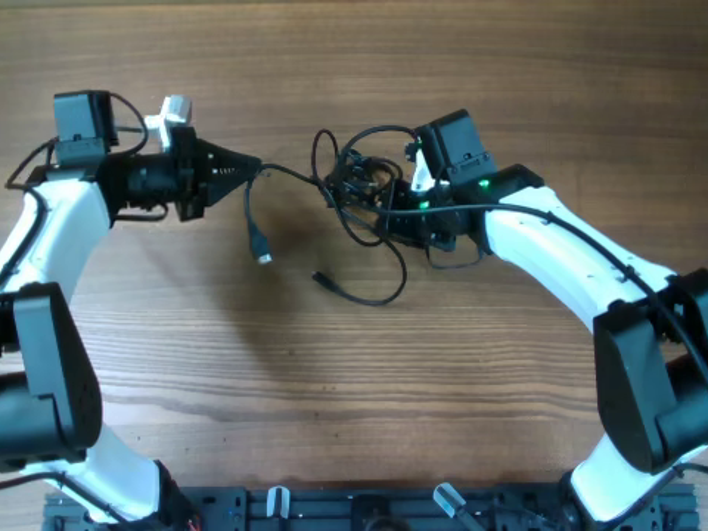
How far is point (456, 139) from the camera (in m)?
0.68
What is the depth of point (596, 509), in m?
0.65
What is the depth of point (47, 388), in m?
0.46
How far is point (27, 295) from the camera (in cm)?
45.9
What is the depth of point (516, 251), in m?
0.60
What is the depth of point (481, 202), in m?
0.61
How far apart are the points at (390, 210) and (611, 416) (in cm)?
36.2
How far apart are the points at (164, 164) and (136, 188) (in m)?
0.04
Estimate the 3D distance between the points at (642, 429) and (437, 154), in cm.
35.3
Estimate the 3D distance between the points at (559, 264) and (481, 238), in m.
0.12
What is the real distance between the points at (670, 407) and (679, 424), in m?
0.01
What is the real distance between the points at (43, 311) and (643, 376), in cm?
40.6
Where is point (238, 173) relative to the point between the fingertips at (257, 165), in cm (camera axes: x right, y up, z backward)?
-2.0, -1.2, 2.1
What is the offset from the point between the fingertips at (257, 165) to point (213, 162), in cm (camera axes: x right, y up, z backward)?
-5.2, 0.3, 0.4
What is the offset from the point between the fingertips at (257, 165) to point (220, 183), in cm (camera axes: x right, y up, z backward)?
-3.7, -2.6, 4.1
